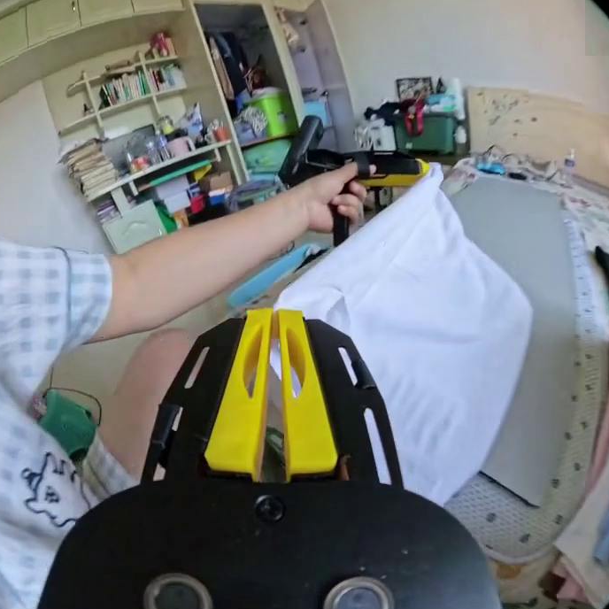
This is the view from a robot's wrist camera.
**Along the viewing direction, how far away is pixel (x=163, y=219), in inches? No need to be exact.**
It's 102in away.

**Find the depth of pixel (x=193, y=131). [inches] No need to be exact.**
Depth: 102in.

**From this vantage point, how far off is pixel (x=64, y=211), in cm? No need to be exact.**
Its depth is about 208cm.

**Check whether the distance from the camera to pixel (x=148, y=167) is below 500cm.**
yes

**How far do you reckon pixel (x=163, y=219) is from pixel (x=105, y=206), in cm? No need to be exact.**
Around 71cm.

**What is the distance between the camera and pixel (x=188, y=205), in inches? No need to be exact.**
I'd estimate 116in.

